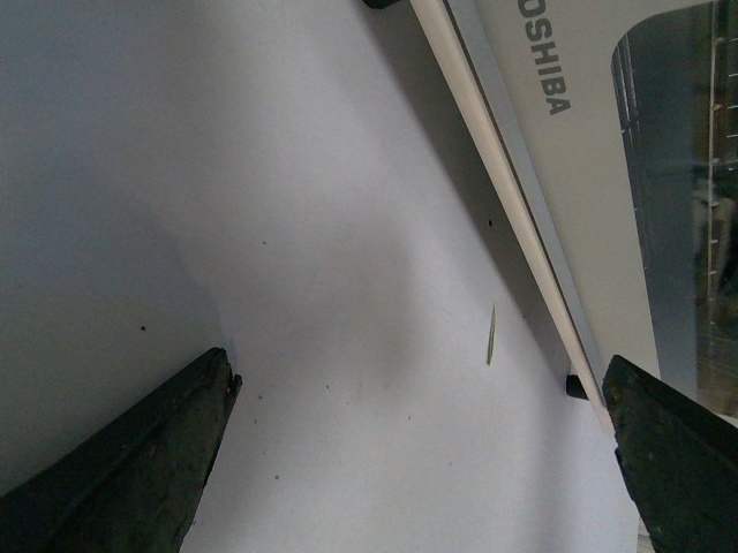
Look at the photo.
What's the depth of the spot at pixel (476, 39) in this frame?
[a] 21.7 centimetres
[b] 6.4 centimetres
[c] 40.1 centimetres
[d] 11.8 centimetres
[d] 11.8 centimetres
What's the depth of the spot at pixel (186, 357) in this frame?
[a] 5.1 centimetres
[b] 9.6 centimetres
[b] 9.6 centimetres
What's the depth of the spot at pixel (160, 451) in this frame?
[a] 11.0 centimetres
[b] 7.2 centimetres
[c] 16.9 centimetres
[b] 7.2 centimetres
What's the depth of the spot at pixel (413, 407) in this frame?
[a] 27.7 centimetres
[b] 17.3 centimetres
[b] 17.3 centimetres
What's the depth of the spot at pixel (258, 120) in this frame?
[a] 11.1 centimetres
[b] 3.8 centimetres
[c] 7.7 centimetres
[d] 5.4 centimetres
[a] 11.1 centimetres
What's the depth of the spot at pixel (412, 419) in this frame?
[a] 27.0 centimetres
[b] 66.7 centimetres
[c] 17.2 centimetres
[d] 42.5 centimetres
[c] 17.2 centimetres
